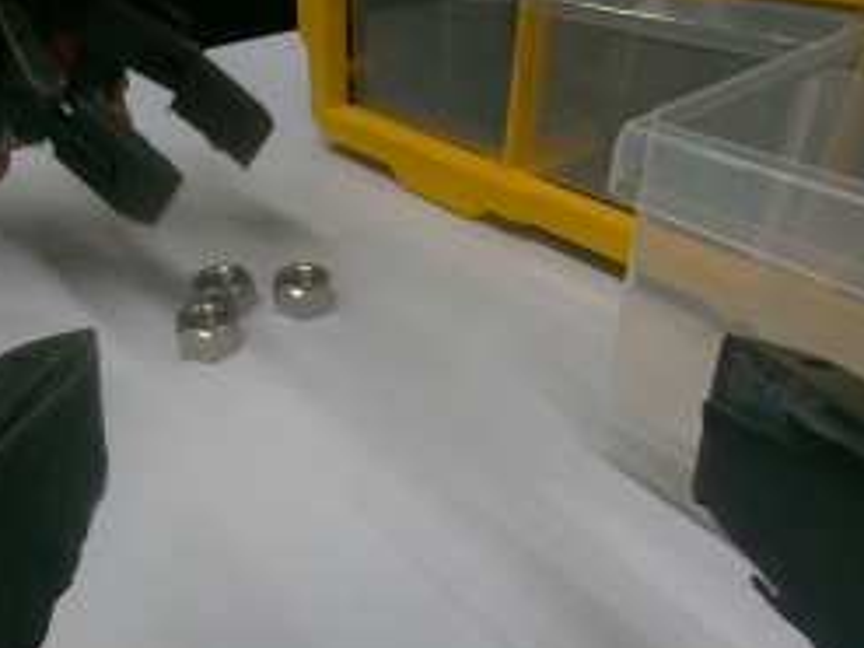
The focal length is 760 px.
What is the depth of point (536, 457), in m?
0.22
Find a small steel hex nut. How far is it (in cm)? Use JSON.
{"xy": [208, 334], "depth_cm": 25.7}
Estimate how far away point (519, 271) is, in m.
0.30
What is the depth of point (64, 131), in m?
0.23
